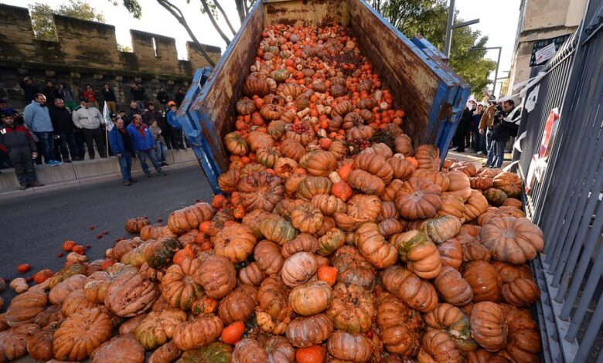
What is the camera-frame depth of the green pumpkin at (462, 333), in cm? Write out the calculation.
Edges: (457, 320), (474, 350)
Actual span parallel to the image plane ≈ 32.5 cm
Span in the image = sqrt((474 - 457)^2 + (350 - 320)^2) = 34 px
Focal length ≈ 270 px
Distance from the camera = focal length * actual span / span in the image = 270 * 32.5 / 34 = 258.1 cm
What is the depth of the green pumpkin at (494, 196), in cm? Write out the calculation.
Edges: (488, 189), (503, 203)
Actual span parallel to the image plane ≈ 33.7 cm
Span in the image = sqrt((503 - 488)^2 + (203 - 189)^2) = 21 px
Distance from the camera = focal length * actual span / span in the image = 270 * 33.7 / 21 = 433.3 cm
